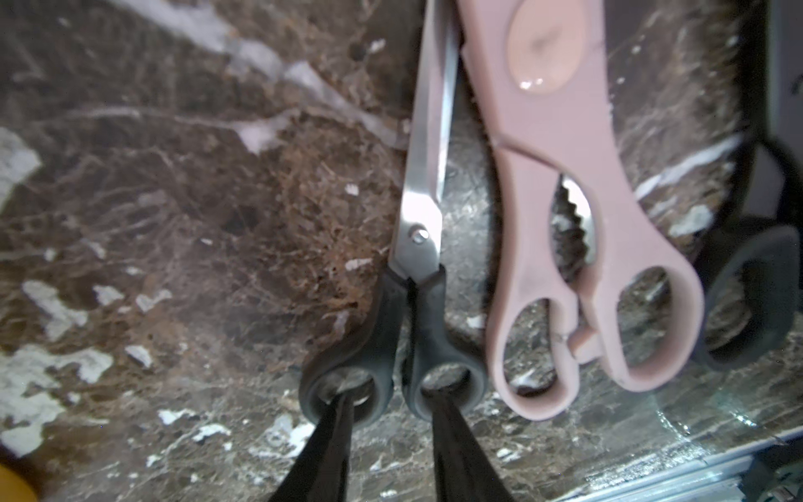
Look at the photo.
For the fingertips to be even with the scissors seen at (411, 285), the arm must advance 0.6 centimeters.
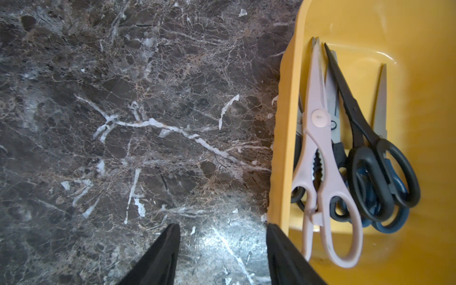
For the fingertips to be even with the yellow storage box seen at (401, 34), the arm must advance 12.1 centimeters.
